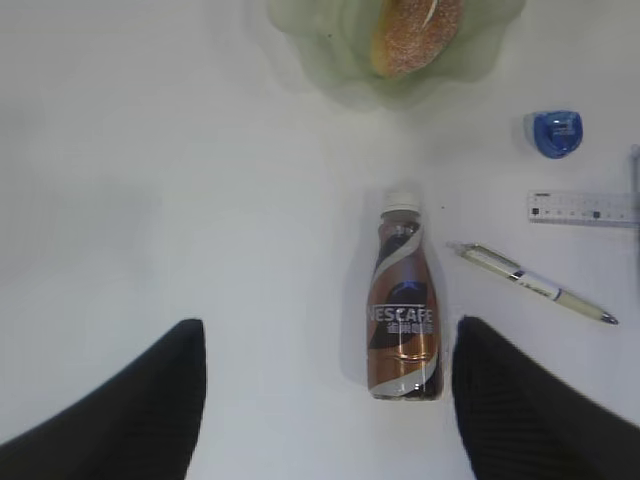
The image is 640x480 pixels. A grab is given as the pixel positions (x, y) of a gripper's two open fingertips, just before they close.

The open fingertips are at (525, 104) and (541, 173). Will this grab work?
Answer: No

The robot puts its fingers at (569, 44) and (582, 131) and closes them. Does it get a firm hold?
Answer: No

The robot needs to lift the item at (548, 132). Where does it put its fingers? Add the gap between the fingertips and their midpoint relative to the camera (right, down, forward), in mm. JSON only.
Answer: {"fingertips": [[529, 107], [579, 161]], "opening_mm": 65, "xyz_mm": [208, -80, 442]}

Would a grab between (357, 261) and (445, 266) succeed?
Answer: Yes

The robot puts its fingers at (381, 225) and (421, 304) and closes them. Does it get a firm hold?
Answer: No

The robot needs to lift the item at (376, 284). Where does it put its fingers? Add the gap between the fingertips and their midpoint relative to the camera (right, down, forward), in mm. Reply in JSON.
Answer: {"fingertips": [[353, 289], [447, 290]], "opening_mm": 76, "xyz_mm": [65, 54, 402]}

